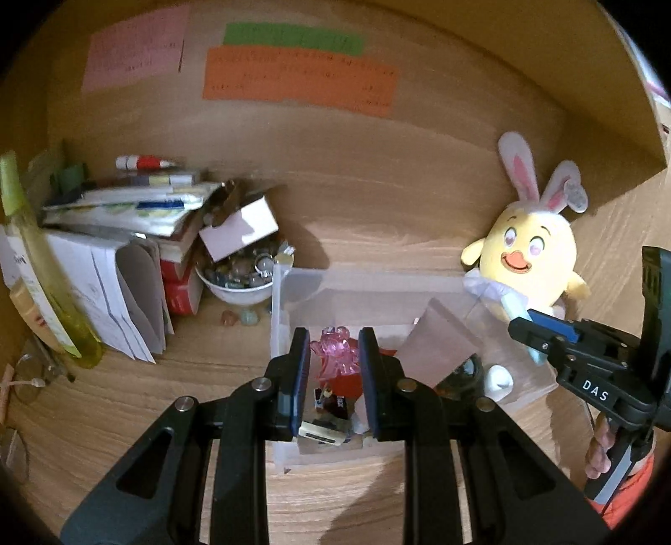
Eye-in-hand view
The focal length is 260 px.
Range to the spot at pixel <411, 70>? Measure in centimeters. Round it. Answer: The camera is 22 cm from the spot at pixel <411, 70>.
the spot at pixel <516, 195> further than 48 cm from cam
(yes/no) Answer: no
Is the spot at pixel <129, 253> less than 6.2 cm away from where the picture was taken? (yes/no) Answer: no
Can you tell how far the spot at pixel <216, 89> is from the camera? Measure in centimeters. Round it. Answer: About 20 cm.
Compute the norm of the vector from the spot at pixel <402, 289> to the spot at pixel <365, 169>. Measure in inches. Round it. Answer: About 6 in.
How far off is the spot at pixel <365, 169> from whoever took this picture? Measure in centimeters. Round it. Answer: I'd say 29 cm.
